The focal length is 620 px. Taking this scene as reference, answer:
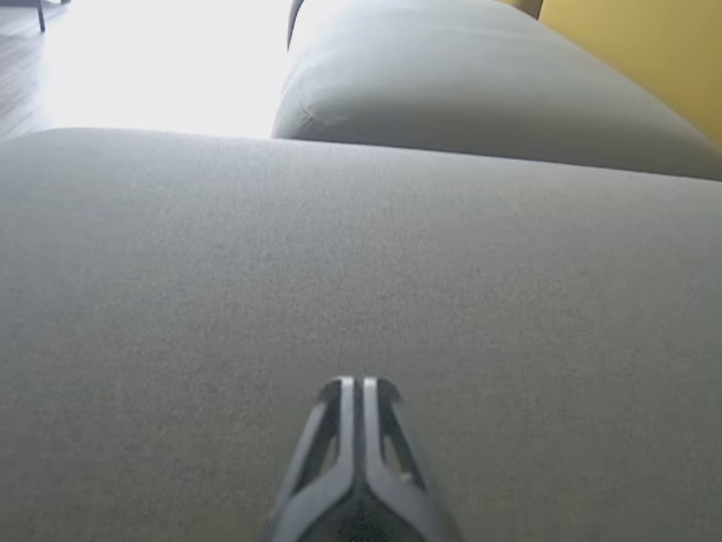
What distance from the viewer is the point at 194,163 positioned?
1.480 ft

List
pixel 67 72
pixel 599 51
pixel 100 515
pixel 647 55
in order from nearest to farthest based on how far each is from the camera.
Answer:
pixel 100 515 < pixel 647 55 < pixel 599 51 < pixel 67 72

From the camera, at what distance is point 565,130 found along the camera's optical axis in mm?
738

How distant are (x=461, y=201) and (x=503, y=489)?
0.231m

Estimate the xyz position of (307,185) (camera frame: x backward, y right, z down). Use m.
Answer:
(-0.424, -0.036, -0.058)

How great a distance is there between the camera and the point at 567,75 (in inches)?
35.43

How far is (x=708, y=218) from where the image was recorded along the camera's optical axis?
44.1 cm

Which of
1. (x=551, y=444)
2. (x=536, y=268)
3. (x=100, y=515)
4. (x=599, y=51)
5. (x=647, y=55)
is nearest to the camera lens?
(x=100, y=515)

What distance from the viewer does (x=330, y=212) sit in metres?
0.391

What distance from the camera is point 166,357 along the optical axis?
0.266 m

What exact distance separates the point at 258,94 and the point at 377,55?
1.066m

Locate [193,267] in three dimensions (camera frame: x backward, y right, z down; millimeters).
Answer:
(-324, -88, -2)

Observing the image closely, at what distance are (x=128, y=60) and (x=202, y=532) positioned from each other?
2.044 metres

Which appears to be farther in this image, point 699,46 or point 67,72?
point 67,72

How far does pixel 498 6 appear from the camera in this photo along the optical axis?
137.0cm

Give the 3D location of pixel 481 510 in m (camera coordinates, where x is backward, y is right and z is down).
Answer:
(-0.225, 0.044, 0.088)

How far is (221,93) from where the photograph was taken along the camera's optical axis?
1.829 meters

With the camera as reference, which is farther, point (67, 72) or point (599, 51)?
point (67, 72)

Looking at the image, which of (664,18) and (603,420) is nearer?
(603,420)

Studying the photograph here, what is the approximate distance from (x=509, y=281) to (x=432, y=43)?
695 mm

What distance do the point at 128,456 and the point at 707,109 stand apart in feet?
2.978

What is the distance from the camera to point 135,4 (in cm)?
266.5

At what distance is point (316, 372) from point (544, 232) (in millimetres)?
197
